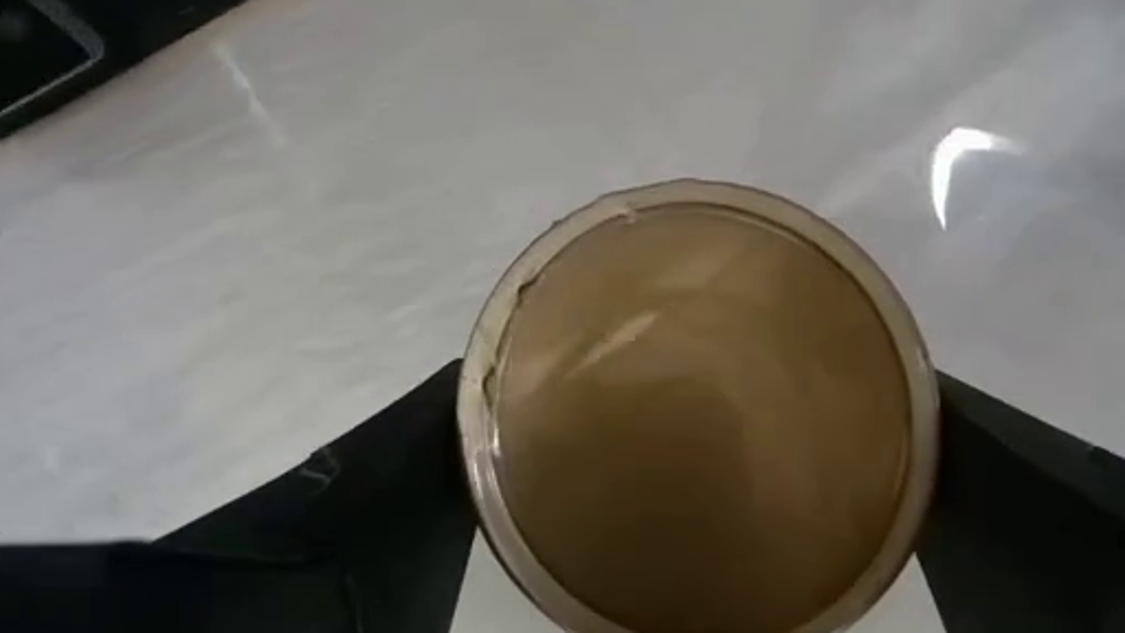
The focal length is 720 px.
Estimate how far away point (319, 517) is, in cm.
6.2
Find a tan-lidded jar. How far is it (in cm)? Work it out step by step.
Position in the image: (697, 412)
Endpoints: (460, 427), (937, 427)
Span in pixels = 937 − 460 = 477 px
Real span ≈ 5.8 cm
Depth = focal length × real span / span in pixels = 720 × 5.8 / 477 = 8.8 cm
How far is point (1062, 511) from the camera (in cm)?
6.6
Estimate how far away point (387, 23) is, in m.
0.234
